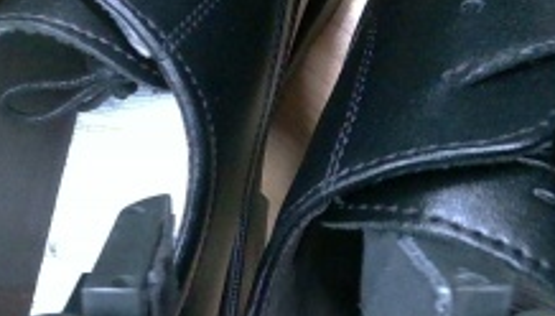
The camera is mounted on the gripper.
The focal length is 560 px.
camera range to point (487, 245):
0.074m
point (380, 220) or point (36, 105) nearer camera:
point (380, 220)
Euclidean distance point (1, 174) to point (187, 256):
0.096m
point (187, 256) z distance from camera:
0.110m
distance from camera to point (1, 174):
0.172m
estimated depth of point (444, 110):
0.097m
